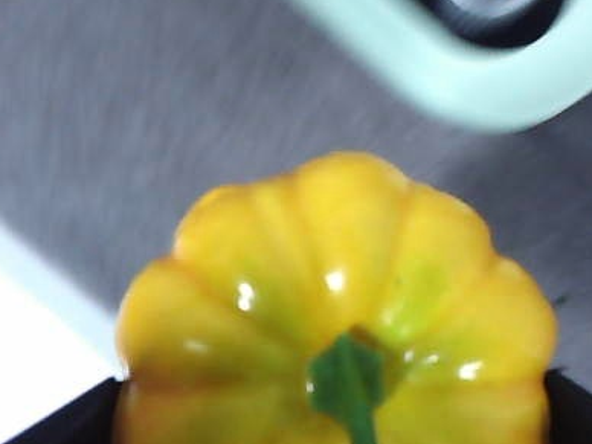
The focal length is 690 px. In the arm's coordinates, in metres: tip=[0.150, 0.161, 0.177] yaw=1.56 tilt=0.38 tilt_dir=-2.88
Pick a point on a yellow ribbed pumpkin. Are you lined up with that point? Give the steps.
Yellow ribbed pumpkin: pixel (337, 380)
Spot straight below the gripper: (335, 397)
Offset right in the picture ~ 0.003 m
Offset up in the picture ~ 0.009 m
Picture right, in the arm's axes = (cos(yaw), sin(yaw)) = (cos(1.56), sin(1.56)) = (0.011, 1.000)
Picture up, in the arm's axes = (-sin(yaw), cos(yaw)) = (-1.000, 0.011)
Move = offset right * picture right + offset up * picture up = 0.003 * (0.011, 1.000) + 0.009 * (-1.000, 0.011) = (-0.009, 0.003) m
Goal = tip + move = (0.150, 0.161) + (-0.009, 0.003) = (0.141, 0.164) m
Distance to move = sqrt((-0.009)**2 + 0.003**2) = 0.009 m
Lined up (within 0.02 m)? 0.009 < 0.02, so yes
